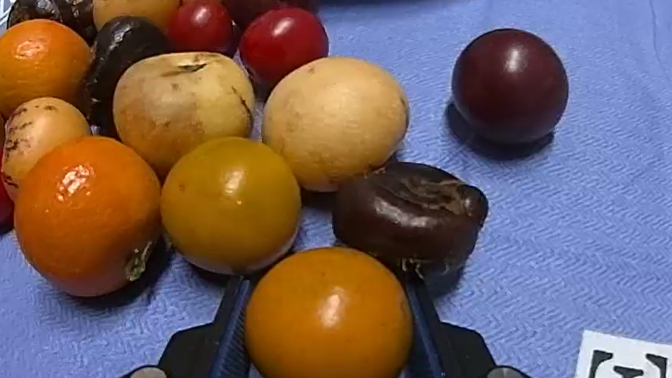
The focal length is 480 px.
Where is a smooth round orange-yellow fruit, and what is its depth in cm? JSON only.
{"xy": [330, 328], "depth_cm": 9.2}
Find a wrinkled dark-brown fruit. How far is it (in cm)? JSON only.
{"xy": [409, 215], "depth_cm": 10.9}
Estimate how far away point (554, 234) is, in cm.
13.8
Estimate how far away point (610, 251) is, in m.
0.132
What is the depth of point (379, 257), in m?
0.112
